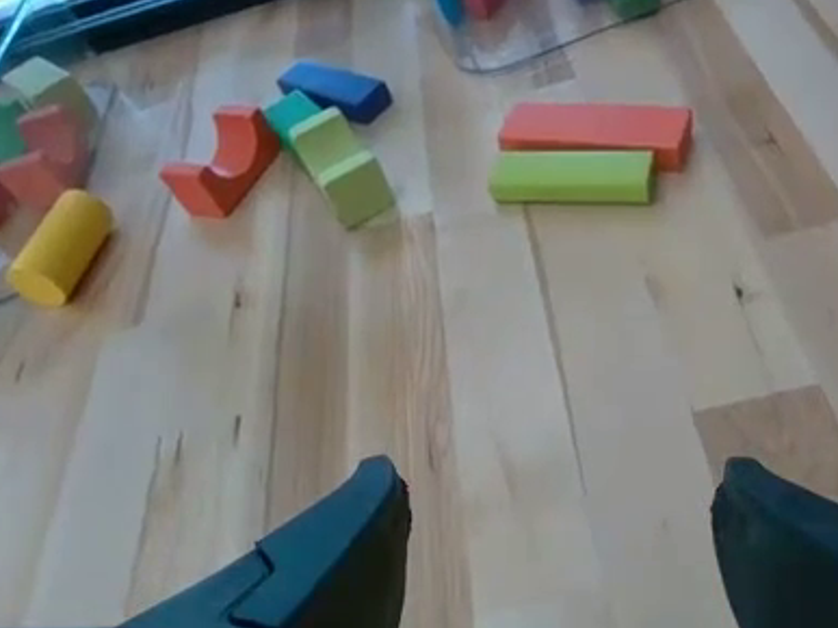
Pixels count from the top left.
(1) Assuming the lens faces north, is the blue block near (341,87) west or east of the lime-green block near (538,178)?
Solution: west
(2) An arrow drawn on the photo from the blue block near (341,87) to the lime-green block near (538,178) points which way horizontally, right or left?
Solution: right
